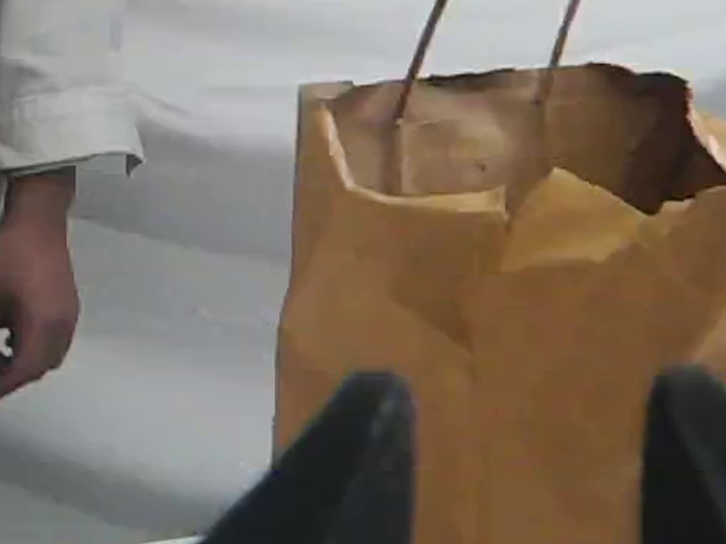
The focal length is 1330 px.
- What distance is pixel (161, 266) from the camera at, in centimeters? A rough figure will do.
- Maybe 135 cm.
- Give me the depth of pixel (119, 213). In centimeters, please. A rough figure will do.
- It's 131 cm away.
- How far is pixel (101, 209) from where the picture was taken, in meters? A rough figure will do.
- That's 1.30 m.
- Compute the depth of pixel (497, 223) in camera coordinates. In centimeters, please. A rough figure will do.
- Maybe 35 cm.
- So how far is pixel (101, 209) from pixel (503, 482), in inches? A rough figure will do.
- Close to 40 in.
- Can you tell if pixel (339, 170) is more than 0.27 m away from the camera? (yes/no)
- Yes.
